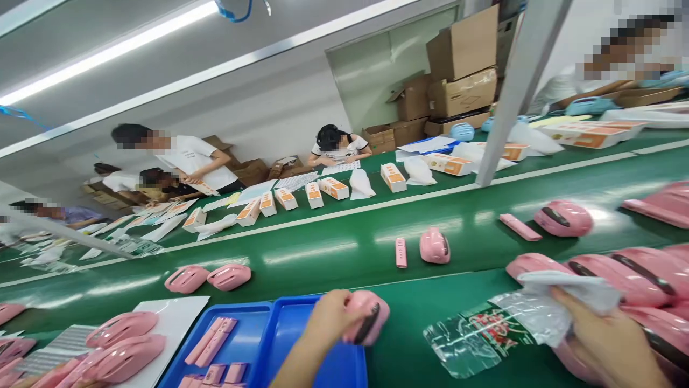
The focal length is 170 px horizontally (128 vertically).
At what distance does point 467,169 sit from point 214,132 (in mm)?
4020

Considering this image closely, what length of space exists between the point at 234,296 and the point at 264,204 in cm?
58.8

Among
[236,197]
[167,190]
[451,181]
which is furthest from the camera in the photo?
[167,190]

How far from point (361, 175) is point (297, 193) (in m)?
0.440

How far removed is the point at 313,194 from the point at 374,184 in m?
0.368

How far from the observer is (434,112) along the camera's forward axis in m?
2.302

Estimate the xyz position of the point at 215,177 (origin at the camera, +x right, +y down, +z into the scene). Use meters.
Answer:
(-1.100, -0.213, 1.539)

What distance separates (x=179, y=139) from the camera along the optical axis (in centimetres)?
134.2

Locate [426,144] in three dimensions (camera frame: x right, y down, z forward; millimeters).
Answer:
(643, -467, 1193)

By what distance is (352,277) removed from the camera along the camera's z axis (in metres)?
0.645

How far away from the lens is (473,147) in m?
0.958

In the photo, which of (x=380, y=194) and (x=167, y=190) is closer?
(x=380, y=194)

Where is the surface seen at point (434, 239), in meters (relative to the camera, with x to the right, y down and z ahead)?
(0.283, 0.172, 0.485)

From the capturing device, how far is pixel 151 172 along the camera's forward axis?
1715mm

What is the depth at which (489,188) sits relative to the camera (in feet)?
2.581

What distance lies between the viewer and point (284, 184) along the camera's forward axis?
135.6 cm

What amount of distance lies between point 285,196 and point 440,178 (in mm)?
868

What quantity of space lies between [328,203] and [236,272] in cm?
56.7

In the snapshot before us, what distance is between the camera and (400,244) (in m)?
0.579

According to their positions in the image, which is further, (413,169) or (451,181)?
(413,169)

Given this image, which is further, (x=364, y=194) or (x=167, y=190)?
(x=167, y=190)

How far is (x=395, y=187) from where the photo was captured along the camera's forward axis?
0.863 m

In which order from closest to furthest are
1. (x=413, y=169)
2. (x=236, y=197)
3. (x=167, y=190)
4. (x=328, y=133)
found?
(x=413, y=169), (x=328, y=133), (x=236, y=197), (x=167, y=190)
